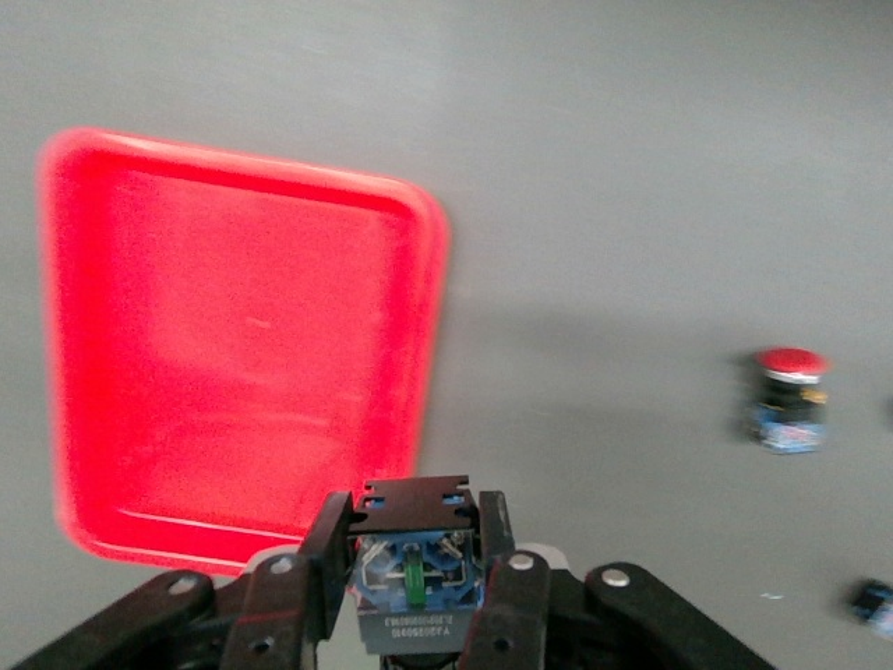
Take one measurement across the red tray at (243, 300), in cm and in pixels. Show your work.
Real size ~ 27.2 cm
Opposite edges: (49, 335), (423, 392)
Size in pixels = sqrt((423 - 49)**2 + (392 - 335)**2) = 378 px
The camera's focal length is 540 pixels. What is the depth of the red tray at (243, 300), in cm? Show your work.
Depth = focal length * real size / size in pixels = 540 * 27.2 / 378 = 38.9 cm
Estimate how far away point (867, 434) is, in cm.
43.2
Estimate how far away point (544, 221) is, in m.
0.384
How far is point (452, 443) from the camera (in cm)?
43.3
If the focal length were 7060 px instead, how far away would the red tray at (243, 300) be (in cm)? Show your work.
Depth = focal length * real size / size in pixels = 7060 * 27.2 / 378 = 508.0 cm
